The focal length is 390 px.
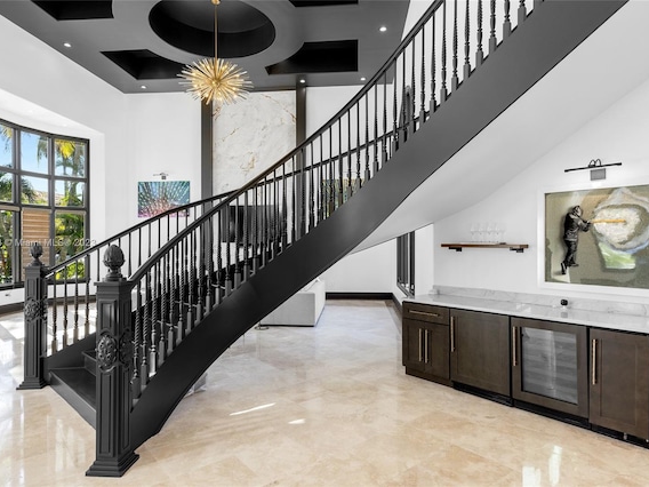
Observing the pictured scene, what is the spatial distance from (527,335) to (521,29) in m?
2.51

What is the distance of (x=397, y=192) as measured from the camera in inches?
133

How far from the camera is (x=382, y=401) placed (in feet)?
12.3

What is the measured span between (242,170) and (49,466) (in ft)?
25.6

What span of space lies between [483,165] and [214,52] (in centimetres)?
626

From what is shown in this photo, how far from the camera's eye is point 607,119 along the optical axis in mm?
3580

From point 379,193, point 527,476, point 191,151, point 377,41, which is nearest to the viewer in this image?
point 527,476

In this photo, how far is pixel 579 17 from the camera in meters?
2.41

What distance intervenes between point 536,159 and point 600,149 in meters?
0.56

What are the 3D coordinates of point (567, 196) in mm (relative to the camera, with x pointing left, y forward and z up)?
(-2336, 3859, 457)

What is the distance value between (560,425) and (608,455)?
18.3 inches

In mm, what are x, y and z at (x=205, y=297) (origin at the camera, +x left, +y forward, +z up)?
(1177, 3858, -534)

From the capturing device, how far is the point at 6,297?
8079mm

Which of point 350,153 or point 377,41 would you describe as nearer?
point 350,153

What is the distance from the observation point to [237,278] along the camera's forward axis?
358 centimetres

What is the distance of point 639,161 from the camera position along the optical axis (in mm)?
3406

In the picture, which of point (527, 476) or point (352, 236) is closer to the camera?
point (527, 476)

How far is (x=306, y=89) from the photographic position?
31.8 feet

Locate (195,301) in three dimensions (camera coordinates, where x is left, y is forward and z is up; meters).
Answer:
(1.36, 4.14, -0.61)

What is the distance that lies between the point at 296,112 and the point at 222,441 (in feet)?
26.5

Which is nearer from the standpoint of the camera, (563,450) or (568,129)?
(563,450)

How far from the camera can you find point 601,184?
3617mm

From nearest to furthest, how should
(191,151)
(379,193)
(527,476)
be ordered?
(527,476) < (379,193) < (191,151)
